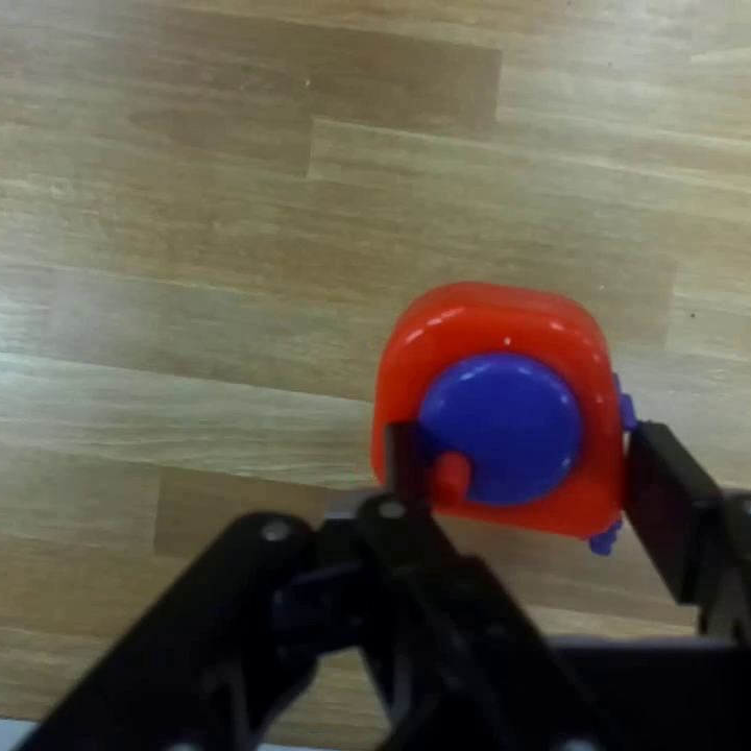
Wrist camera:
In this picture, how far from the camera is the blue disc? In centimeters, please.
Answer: 16.1 cm
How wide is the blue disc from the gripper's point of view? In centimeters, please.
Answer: 3.4 cm
